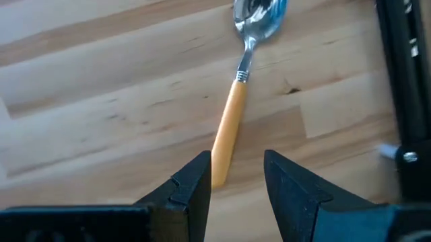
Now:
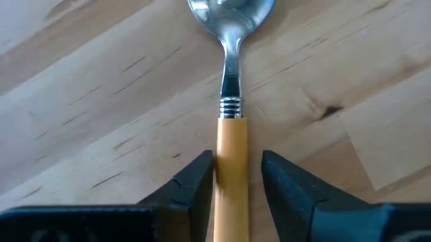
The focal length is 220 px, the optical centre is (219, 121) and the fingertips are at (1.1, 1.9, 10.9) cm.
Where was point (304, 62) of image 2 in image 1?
[285, 61]
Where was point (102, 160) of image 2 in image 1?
[159, 90]
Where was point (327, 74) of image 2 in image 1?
[295, 71]
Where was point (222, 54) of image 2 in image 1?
[243, 47]
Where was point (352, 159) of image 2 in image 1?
[299, 119]
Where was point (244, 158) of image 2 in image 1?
[241, 107]
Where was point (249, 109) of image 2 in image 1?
[250, 79]
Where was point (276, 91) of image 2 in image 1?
[267, 73]
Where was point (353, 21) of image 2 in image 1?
[315, 46]
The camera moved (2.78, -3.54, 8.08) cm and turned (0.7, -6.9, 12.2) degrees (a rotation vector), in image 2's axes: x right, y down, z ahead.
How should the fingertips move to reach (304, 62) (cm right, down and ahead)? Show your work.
Match in image 1: (285, 61)
Lens distortion: small
With the camera's turn undone = (285, 61) rotated by (-0.7, 6.9, -12.2) degrees = (300, 46)
Parallax in y = 46 - 62 = -16 px
Pixels from centre = 46 - 121 = -75 px
Depth = (focal length · move down - pixels from centre · move ahead) / parallax = (220 · (-3.54) - (-75) · 8.08) / (-16) = (-778.8 - (-606)) / (-16) = -172.8 / (-16) = 10.8 cm
Right of the camera = (x - centre x) · depth / focal length = (304 - 219) · 10.8 / 220 = 4.2 cm
Down from the camera = (y - centre y) · depth / focal length = (62 - 121) · 10.8 / 220 = -2.9 cm
Offset = (right, down, depth) - fingertips = (4.2, -2.9, 10.8) - (1.1, 1.9, 10.9) = (3.1, -4.8, -0.1) cm
If I closed now, would that point be between the fingertips? no
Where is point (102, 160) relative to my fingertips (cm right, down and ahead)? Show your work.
Match in image 1: (159, 90)
Lens distortion: small
With the camera's turn undone = (159, 90) rotated by (-0.7, 6.9, -12.2) degrees = (182, 104)
Parallax in x = 182 - 102 = 80 px
Pixels from centre = 182 - 219 = -37 px
Depth = (focal length · move right - pixels from centre · move ahead) / parallax = (220 · 2.78 - (-37) · 8.08) / 80 = (611.6 - (-298.96)) / 80 = 910.56 / 80 = 11.4 cm
Right of the camera = (x - centre x) · depth / focal length = (102 - 219) · 11.4 / 220 = -6.1 cm
Down from the camera = (y - centre y) · depth / focal length = (160 - 121) · 11.4 / 220 = 2.0 cm
Offset = (right, down, depth) - fingertips = (-6.1, 2.0, 11.4) - (1.1, 1.9, 10.9) = (-7.2, 0.1, 0.5) cm
If I closed now, would that point be between the fingertips? no
